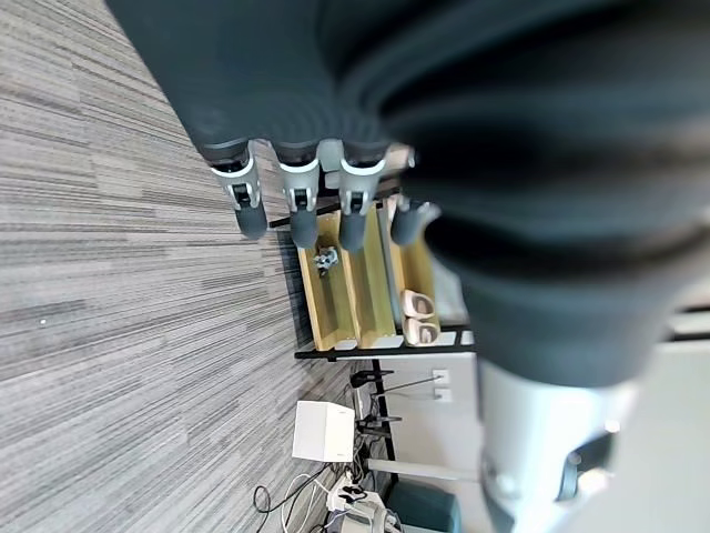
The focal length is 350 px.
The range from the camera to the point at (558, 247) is 6.1 cm.
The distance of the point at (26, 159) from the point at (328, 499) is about 150.1 cm.
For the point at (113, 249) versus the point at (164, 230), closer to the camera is the point at (113, 249).
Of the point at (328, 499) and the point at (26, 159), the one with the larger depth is the point at (328, 499).
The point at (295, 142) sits 9.3 cm from the camera.
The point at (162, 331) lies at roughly 84.2 cm from the camera.
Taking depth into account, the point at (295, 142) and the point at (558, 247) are 6.9 cm apart.
